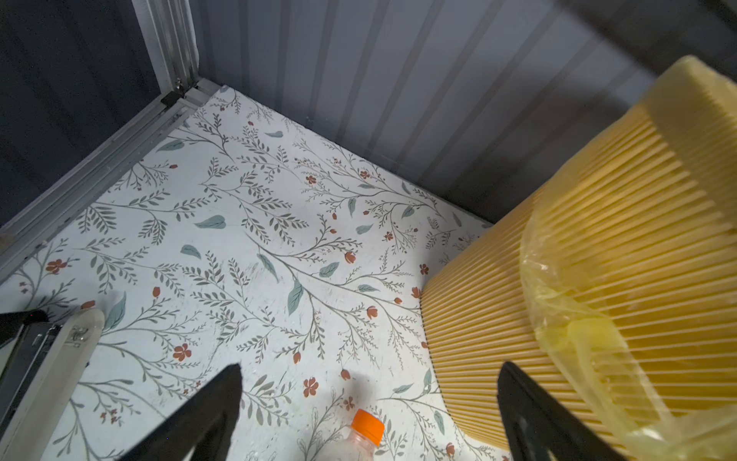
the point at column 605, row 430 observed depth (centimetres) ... 16
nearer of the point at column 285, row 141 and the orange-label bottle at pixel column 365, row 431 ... orange-label bottle at pixel column 365, row 431
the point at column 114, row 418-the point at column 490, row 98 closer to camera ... point at column 114, row 418
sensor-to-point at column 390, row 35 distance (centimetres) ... 32
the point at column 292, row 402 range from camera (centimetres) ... 26
